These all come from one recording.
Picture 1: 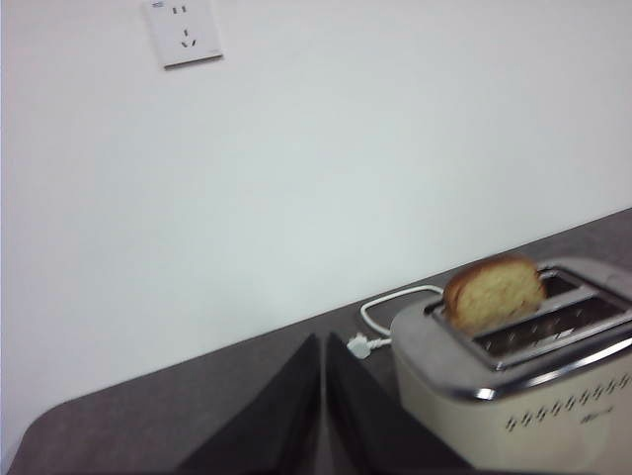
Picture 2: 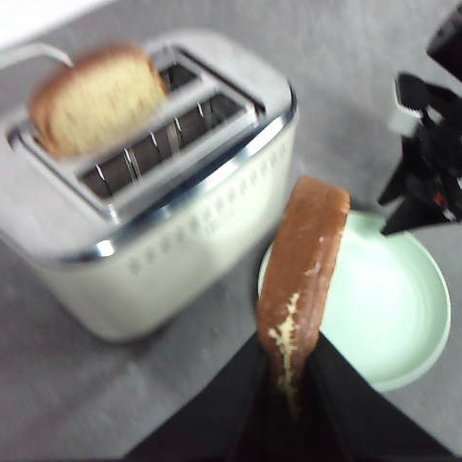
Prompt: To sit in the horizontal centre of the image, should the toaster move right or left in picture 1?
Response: left

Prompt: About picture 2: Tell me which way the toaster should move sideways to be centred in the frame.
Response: right

